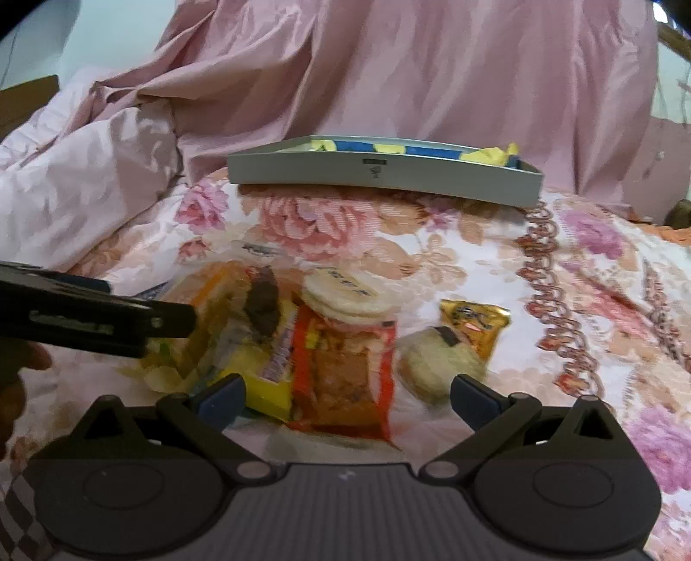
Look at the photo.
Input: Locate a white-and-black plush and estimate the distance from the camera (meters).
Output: Can't see any white-and-black plush
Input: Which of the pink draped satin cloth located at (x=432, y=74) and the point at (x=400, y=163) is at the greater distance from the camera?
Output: The pink draped satin cloth located at (x=432, y=74)
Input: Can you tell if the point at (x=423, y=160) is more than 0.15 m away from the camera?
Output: Yep
